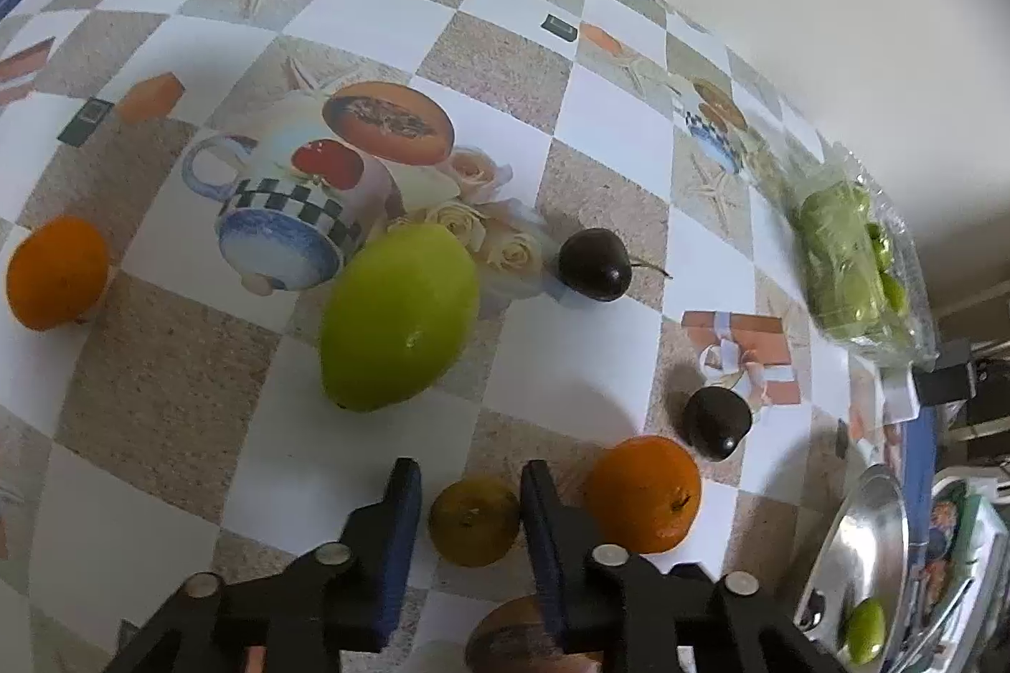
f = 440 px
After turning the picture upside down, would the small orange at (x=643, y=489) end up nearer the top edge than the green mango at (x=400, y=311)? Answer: Yes
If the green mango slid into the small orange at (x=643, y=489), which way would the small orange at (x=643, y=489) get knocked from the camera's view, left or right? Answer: Right
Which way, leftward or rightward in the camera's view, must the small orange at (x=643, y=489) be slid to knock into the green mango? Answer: Leftward
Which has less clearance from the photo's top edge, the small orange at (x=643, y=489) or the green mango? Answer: The green mango
